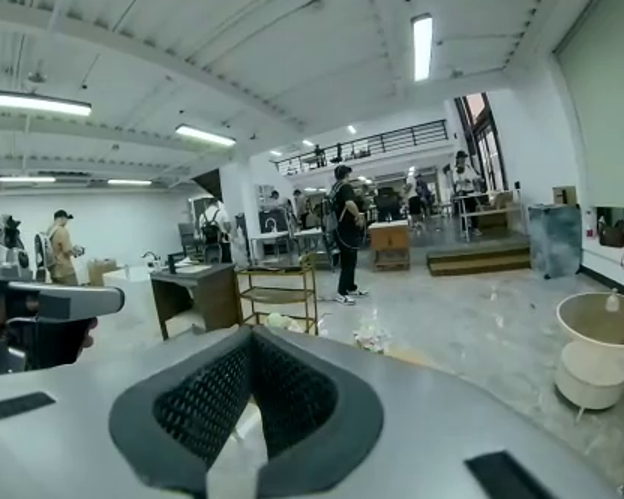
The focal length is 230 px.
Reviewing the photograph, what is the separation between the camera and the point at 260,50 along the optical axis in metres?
1.745

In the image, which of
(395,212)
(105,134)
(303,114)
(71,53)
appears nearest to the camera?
(71,53)

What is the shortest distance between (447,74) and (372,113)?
135.7 centimetres

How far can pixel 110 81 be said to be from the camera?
137.7 centimetres

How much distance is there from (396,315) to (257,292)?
1401 mm

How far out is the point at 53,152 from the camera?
209.8 cm

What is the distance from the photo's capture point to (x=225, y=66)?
1.853 meters

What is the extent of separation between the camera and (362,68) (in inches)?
95.27

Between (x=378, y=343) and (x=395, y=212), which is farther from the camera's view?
(x=395, y=212)

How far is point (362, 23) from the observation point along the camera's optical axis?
1.621m

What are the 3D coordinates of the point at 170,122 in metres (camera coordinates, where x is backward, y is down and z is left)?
(-2.685, -1.957, 2.111)

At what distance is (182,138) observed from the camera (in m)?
3.415

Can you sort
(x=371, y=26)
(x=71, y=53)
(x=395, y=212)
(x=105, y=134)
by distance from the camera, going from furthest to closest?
(x=395, y=212) → (x=105, y=134) → (x=371, y=26) → (x=71, y=53)

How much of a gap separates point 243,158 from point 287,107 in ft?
5.910

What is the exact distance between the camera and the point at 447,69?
101.36 inches

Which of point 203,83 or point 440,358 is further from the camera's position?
point 203,83

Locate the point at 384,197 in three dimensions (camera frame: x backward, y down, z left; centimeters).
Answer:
(-432.6, -96.9, -141.2)

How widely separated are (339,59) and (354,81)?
62.7 centimetres

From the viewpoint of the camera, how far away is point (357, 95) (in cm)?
313.6

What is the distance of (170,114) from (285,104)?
177.4 centimetres

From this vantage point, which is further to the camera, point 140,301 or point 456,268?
point 456,268

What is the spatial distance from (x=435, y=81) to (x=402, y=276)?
3034mm

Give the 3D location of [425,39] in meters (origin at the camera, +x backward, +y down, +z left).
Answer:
(-1.529, -1.806, -1.153)
